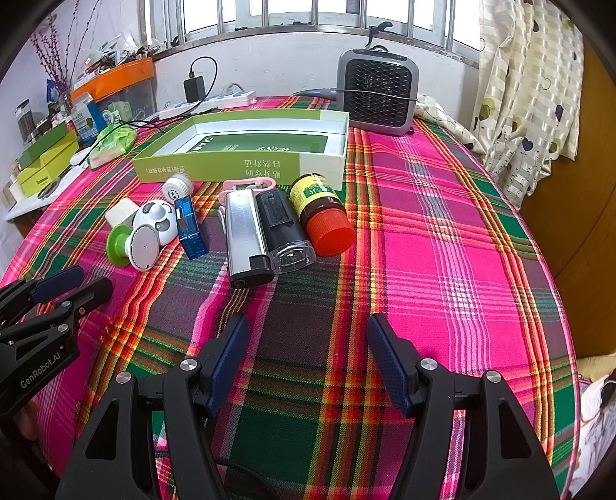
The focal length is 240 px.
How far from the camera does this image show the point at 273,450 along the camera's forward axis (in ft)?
0.264

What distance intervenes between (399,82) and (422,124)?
0.194 meters

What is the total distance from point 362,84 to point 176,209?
28.7 cm

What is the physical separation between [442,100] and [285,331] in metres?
0.814

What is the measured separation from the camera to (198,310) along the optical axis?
0.128 metres

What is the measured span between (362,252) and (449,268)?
0.067 meters

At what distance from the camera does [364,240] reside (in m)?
0.165

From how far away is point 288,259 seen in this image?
138 millimetres

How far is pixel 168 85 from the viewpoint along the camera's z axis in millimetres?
527

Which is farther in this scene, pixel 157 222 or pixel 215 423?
pixel 157 222

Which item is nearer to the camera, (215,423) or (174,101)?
(215,423)

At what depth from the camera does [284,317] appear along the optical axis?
0.127 metres

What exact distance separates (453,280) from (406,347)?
0.089m

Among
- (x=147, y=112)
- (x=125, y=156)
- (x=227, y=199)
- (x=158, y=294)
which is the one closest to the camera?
(x=158, y=294)

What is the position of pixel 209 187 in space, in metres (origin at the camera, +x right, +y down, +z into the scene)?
(-0.096, -0.070, 0.213)

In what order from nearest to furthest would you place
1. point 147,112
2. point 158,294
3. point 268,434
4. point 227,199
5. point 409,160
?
1. point 268,434
2. point 158,294
3. point 227,199
4. point 409,160
5. point 147,112

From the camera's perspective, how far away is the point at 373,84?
0.254m

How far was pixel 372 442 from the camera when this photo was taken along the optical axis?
8.2 centimetres

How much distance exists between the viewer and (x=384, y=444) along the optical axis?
81 millimetres

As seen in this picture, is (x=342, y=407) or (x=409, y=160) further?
(x=409, y=160)

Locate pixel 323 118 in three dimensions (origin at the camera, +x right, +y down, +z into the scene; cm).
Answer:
(2.3, -18.8, 27.9)

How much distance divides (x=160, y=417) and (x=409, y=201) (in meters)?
0.244

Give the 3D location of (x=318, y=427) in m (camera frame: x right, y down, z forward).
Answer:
(0.005, 0.078, 0.089)
